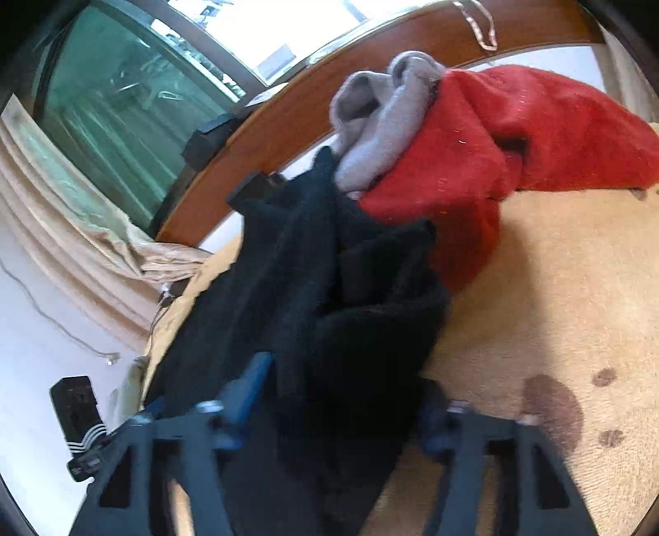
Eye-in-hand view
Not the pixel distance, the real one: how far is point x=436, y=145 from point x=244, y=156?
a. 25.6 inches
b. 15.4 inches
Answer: b
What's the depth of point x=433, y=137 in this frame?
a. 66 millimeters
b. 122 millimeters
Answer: b
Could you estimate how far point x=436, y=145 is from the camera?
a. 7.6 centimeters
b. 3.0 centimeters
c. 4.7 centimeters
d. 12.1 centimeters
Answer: d
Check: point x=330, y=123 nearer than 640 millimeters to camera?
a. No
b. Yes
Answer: b
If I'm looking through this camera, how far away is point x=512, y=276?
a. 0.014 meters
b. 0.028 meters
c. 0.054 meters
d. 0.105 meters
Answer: d
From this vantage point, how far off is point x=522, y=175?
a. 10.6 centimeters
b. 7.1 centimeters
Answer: a
